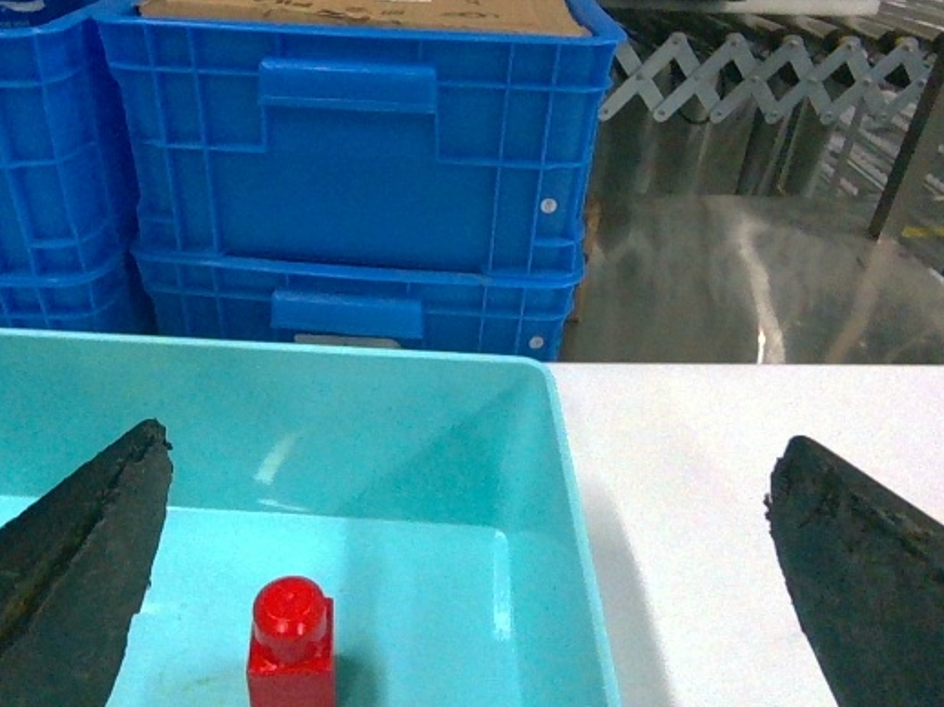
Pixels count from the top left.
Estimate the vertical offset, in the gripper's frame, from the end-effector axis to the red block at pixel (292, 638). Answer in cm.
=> Down by 16.0 centimeters.
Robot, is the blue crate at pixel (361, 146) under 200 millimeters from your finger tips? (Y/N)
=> N.
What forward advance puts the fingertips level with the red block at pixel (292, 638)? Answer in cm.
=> 7.9 centimeters.
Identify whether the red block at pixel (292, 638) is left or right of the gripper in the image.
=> Left.
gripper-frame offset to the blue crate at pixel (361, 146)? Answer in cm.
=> Left by 4.1 centimeters, down by 8.1 centimeters and forward by 35.8 centimeters.
